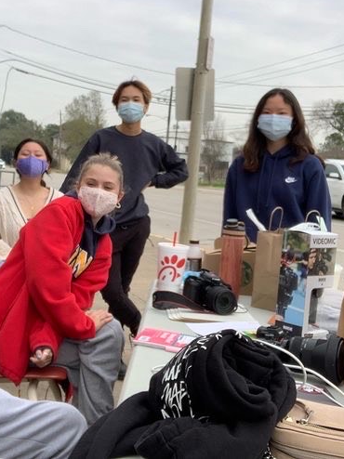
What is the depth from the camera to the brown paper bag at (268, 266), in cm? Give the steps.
Edges: (270, 231), (262, 309)
True span across the line of sight ≈ 35.7 cm
Span in the image = √((270 − 262)² + (309 − 231)²) = 78 px
Focal length ≈ 530 px
Distance from the camera = focal length × true span ÷ span in the image = 530 × 35.7 ÷ 78 = 242.6 cm
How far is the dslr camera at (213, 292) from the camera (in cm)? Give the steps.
Edges: (186, 276), (236, 310)
True span across the line of sight ≈ 26.4 cm
Span in the image = √((236 − 186)² + (310 − 276)²) = 60 px
Distance from the camera = focal length × true span ÷ span in the image = 530 × 26.4 ÷ 60 = 233.2 cm
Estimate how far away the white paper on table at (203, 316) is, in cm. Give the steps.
Edges: (167, 316), (250, 316)
True span across the line of sight ≈ 35.4 cm
Span in the image = 250 − 167 = 83 px
Distance from the camera = focal length × true span ÷ span in the image = 530 × 35.4 ÷ 83 = 226.0 cm
